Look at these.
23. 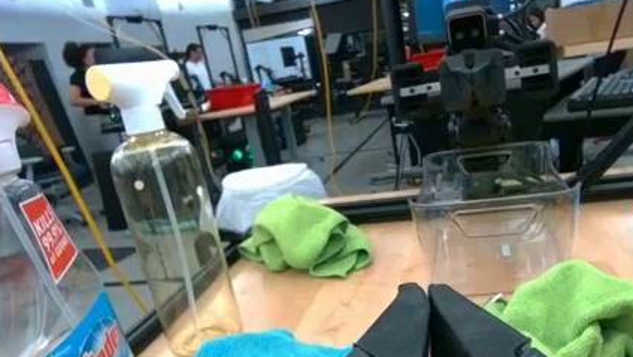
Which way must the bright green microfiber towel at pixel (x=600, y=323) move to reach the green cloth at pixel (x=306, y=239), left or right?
Left.
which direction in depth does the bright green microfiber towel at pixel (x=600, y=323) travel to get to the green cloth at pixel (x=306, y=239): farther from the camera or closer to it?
Farther.
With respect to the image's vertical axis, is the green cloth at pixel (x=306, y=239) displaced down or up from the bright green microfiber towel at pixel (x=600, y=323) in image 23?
Up.
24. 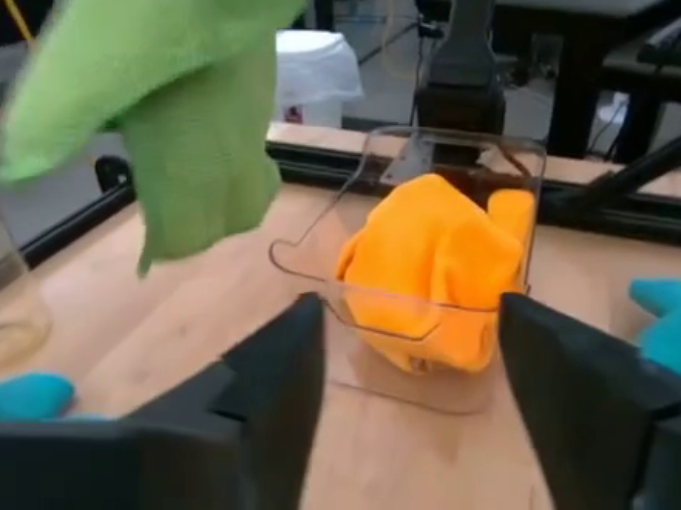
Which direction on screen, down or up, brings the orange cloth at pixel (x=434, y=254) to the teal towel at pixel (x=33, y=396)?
Down.
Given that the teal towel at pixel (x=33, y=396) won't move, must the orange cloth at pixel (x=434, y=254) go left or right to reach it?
Left.
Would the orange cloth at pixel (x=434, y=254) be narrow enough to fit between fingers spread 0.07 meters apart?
Nope.
